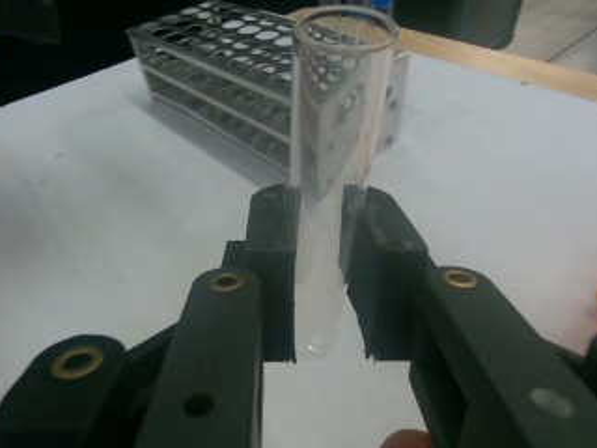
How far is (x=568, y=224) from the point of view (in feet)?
0.853

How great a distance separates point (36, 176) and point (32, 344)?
176mm

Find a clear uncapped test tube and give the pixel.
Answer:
(334, 140)

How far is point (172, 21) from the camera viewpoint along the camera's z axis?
38.4 cm

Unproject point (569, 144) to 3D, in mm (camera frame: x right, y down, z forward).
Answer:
(211, -62, 319)

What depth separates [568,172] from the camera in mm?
295

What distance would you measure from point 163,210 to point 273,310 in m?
0.240

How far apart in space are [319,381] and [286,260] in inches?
5.55

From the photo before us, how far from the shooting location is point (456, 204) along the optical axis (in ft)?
0.920

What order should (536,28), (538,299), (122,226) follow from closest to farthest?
(538,299)
(122,226)
(536,28)

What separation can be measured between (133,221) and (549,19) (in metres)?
2.696

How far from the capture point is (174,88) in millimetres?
380

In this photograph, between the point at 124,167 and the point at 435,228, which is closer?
the point at 435,228

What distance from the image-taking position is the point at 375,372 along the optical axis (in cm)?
20.1

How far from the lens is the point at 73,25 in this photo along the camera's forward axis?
53.0 cm

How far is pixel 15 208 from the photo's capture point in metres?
0.313

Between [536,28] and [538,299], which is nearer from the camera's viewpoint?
[538,299]

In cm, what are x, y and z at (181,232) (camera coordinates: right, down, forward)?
(-8.1, 0.6, 28.1)
